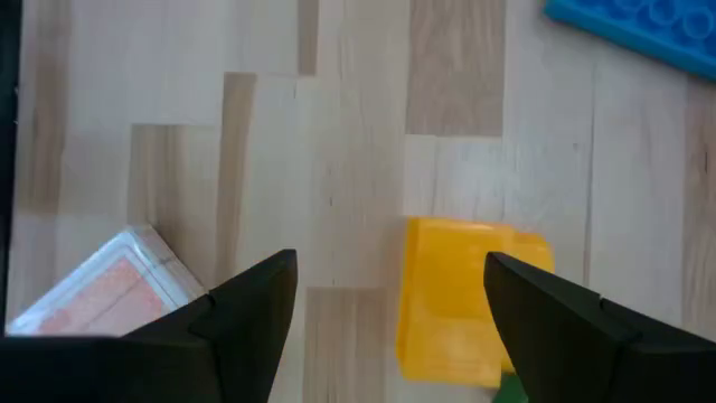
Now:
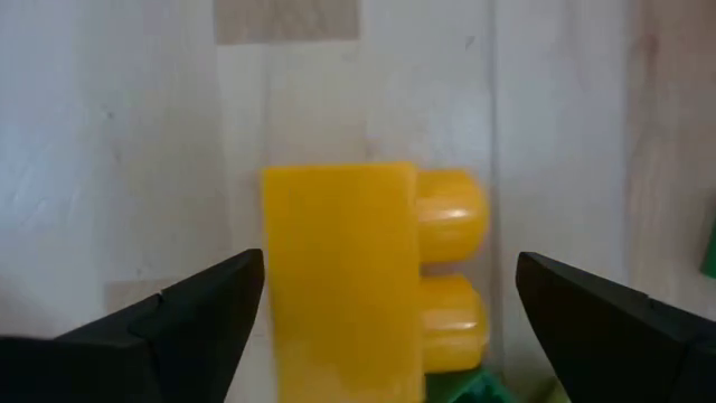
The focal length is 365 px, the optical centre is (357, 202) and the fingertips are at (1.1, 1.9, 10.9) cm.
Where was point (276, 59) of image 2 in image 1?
[444, 146]
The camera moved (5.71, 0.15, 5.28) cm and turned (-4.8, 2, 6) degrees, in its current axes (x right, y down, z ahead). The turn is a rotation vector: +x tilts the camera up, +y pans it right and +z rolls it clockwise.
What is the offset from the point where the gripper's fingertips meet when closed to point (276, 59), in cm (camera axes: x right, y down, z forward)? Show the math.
In image 1: (444, 146)
Lens distortion: small
Corrected for the turn = (444, 146) rotated by (4.8, -2, -6) degrees = (424, 107)
Parallax in x = 424 - 276 = 148 px
Pixels from centre = 424 - 357 = 67 px
Depth = (focal length * move right - pixels from centre * move ahead) / parallax = (365 * 5.71 - 67 * 5.28) / 148 = (2084.15 - 353.76) / 148 = 1730.39 / 148 = 11.7 cm
Right of the camera = (x - centre x) * depth / focal length = (276 - 357) * 11.7 / 365 = -2.6 cm
Down from the camera = (y - centre y) * depth / focal length = (59 - 202) * 11.7 / 365 = -4.6 cm
From the fingertips = (right, down, depth) - fingertips = (-2.6, -4.6, 11.7) - (1.1, 1.9, 10.9) = (-3.7, -6.5, 0.8) cm
Between the fingers? no
